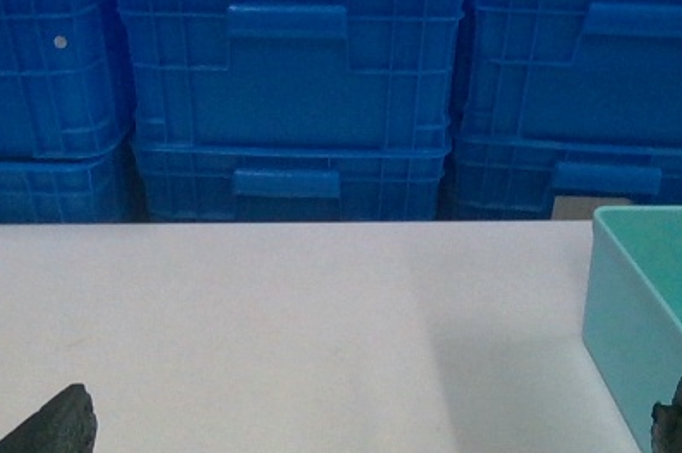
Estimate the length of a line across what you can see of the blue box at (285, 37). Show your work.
Actual size: about 29.0 cm
Edge pixels: (129, 37), (454, 37)
Size in the image = 454 - 129 = 325 px
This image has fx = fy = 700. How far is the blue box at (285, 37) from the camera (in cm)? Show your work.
Distance from the camera = focal length * actual size / size in the image = 700 * 29.0 / 325 = 62.5 cm
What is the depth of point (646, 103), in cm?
67.4
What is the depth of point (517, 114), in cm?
68.9
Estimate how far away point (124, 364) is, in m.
0.48
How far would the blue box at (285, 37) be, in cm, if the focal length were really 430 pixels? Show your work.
Distance from the camera = focal length * actual size / size in the image = 430 * 29.0 / 325 = 38.4 cm
